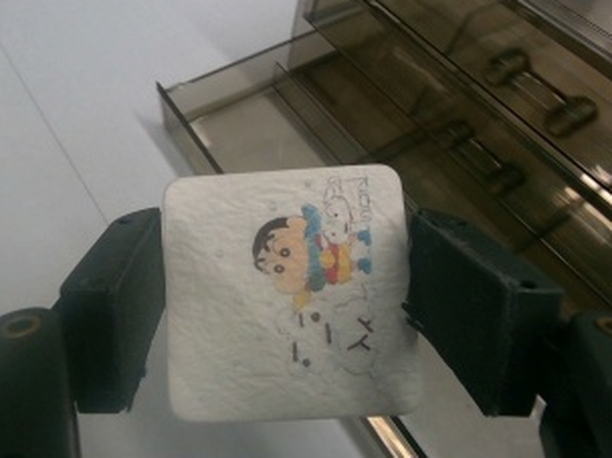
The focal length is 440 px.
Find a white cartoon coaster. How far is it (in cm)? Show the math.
Location: (285, 241)
Edges: (282, 172), (297, 418)
Span in the image = sqrt((297 - 282)**2 + (418 - 172)**2) = 246 px
Real span ~ 4.8 cm
Depth = focal length * real span / span in the image = 440 * 4.8 / 246 = 8.6 cm
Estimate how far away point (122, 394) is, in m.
0.07
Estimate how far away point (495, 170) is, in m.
0.16
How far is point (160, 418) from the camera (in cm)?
16.2
